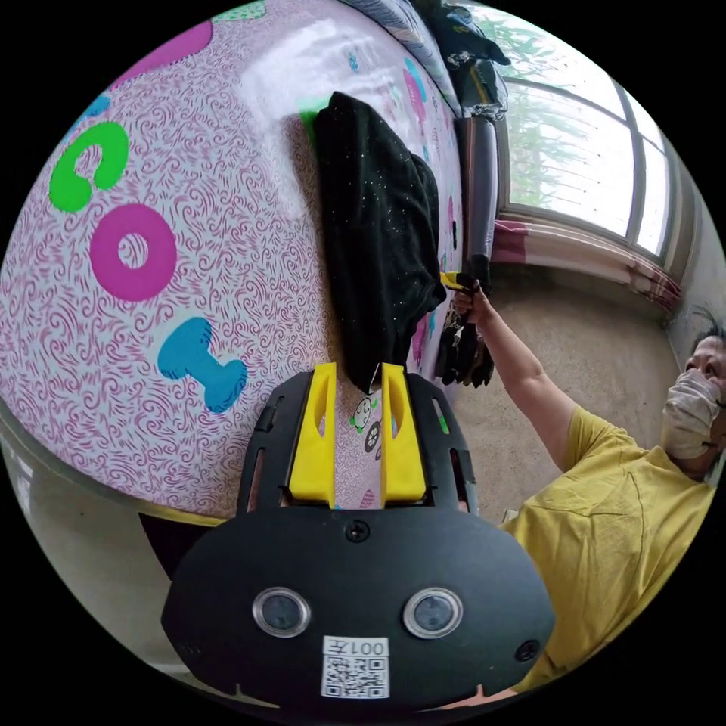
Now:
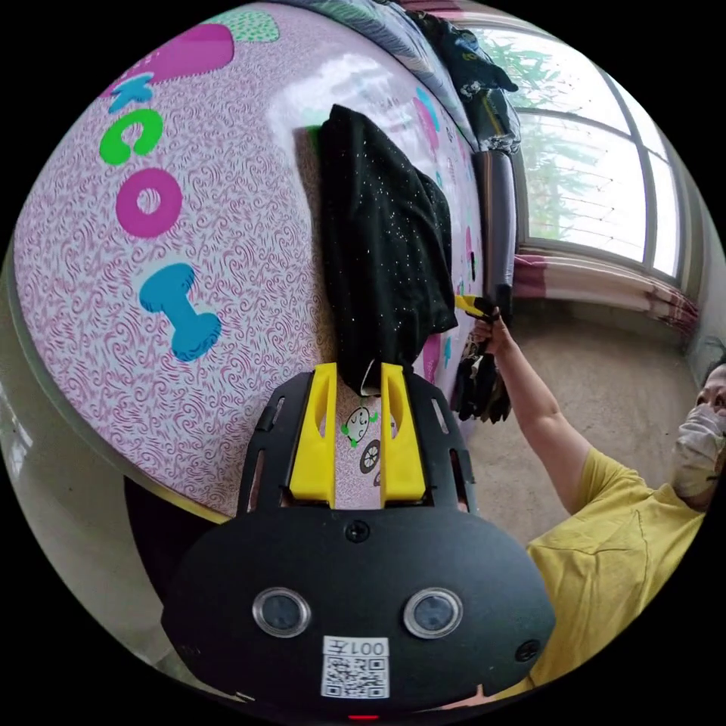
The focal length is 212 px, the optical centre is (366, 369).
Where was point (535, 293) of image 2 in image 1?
[514, 258]
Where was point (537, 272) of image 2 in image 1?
[517, 238]
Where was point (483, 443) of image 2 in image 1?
[466, 405]
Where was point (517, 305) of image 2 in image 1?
[496, 270]
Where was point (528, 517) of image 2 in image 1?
[513, 477]
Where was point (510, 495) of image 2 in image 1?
[494, 456]
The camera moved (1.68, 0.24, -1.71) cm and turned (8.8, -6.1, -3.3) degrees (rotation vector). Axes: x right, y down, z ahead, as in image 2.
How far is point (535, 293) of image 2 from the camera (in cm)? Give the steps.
Match in image 1: (514, 258)
Lens distortion: too large to triangulate
Depth by eye ~ 122.8 cm
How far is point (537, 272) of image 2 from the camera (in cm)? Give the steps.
Match in image 1: (517, 238)
Lens distortion: too large to triangulate
Depth by eye ~ 113.7 cm
